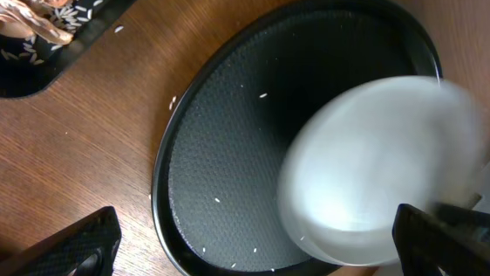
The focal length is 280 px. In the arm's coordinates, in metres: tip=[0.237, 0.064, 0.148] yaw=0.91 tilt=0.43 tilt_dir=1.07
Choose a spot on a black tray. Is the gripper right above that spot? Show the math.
Black tray: at (10, 79)
Spot straight below the gripper: (181, 98)
Gap right in the image ≈ -0.099 m
Gap up in the image ≈ 0.024 m
Image right, in the arm's axes = (cos(yaw), sin(yaw)) = (cos(0.91), sin(0.91)) = (0.614, 0.790)
Image up, in the arm's axes = (-sin(yaw), cos(yaw)) = (-0.790, 0.614)
Move = gap right × image right + gap up × image up = -0.099 × (0.614, 0.790) + 0.024 × (-0.790, 0.614) = (-0.080, -0.063) m
Goal = tip + move = (0.237, 0.064) + (-0.080, -0.063) = (0.157, 0.001) m
Distance to move = √((-0.080)² + (-0.063)²) = 0.102 m
Lined up (within 0.02 m)? 0.102 ≥ 0.02, so no
